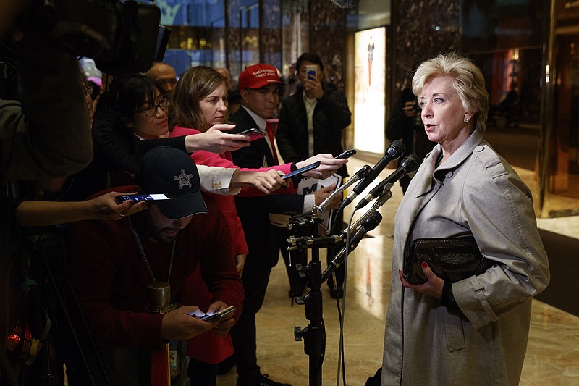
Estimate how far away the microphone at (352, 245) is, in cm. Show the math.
Edge pixels: (379, 213), (321, 277)
Physical size across the view ≈ 29.0 cm
Size in pixels = √((379 − 321)² + (277 − 213)²) = 86 px
Focal length ≈ 610 px
Distance = focal length × physical size ÷ size in pixels = 610 × 29.0 ÷ 86 = 205.7 cm
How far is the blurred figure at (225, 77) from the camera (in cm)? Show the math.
Edge pixels: (217, 67), (231, 89)
Physical size across the view ≈ 24.4 cm
Size in pixels = √((231 − 217)² + (89 − 67)²) = 26 px
Distance = focal length × physical size ÷ size in pixels = 610 × 24.4 ÷ 26 = 572.5 cm
